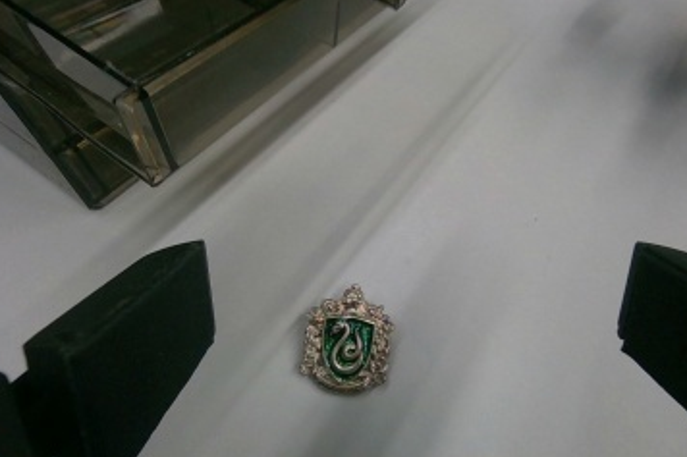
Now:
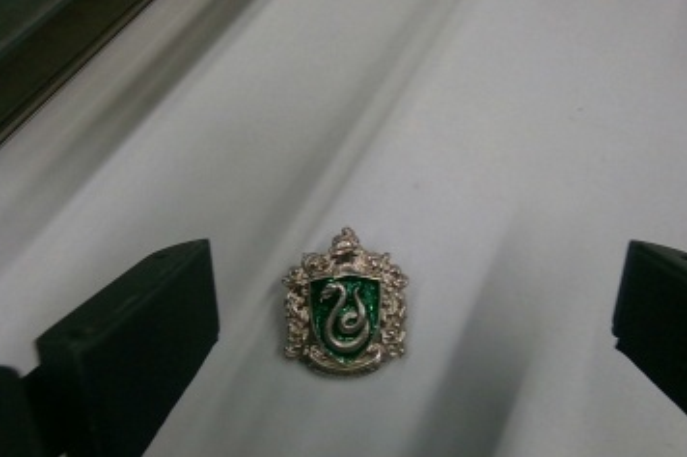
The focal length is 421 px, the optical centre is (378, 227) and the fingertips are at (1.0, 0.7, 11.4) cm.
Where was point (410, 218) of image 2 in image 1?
[401, 284]
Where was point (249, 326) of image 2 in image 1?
[276, 348]
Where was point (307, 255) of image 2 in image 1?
[325, 300]
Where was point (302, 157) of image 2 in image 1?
[328, 230]
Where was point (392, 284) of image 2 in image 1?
[383, 328]
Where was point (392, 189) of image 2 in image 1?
[390, 262]
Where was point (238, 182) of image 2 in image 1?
[280, 242]
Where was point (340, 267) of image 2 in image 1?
[347, 311]
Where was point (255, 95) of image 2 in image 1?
[299, 182]
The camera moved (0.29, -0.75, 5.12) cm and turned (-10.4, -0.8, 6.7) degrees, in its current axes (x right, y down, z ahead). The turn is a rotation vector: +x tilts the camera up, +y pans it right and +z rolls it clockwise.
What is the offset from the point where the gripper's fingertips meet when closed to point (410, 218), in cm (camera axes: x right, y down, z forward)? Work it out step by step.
Match in image 1: (401, 284)
Lens distortion: small
Without the rotation = (401, 284) rotated by (10.4, 0.8, -6.7) degrees = (409, 204)
Disparity in y = 204 - 218 = -14 px
Pixels from centre = 204 - 227 = -23 px
Depth = (focal length · move down - pixels from centre · move ahead) / disparity = (421 · (-0.75) - (-23) · 5.12) / (-14) = (-315.75 - (-117.76)) / (-14) = -197.99 / (-14) = 14.1 cm
Right of the camera = (x - centre x) · depth / focal length = (410 - 378) · 14.1 / 421 = 1.1 cm
Down from the camera = (y - centre y) · depth / focal length = (218 - 227) · 14.1 / 421 = -0.3 cm
From the fingertips = (right, down, depth) - fingertips = (1.1, -0.3, 14.1) - (1.0, 0.7, 11.4) = (0.1, -1.0, 2.7) cm
Between the fingers? no
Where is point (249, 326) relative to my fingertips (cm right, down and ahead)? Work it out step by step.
Match in image 1: (276, 348)
Lens distortion: small
Without the rotation = (276, 348) rotated by (10.4, 0.8, -6.7) degrees = (296, 279)
Disparity in x = 296 - 249 = 47 px
Pixels from centre = 296 - 378 = -82 px
Depth = (focal length · move right - pixels from centre · move ahead) / disparity = (421 · 0.29 - (-82) · 5.12) / 47 = (122.09 - (-419.84)) / 47 = 541.93 / 47 = 11.5 cm
Right of the camera = (x - centre x) · depth / focal length = (249 - 378) · 11.5 / 421 = -3.5 cm
Down from the camera = (y - centre y) · depth / focal length = (326 - 227) · 11.5 / 421 = 2.7 cm
From the fingertips = (right, down, depth) - fingertips = (-3.5, 2.7, 11.5) - (1.0, 0.7, 11.4) = (-4.5, 2.0, 0.1) cm
Between the fingers? no
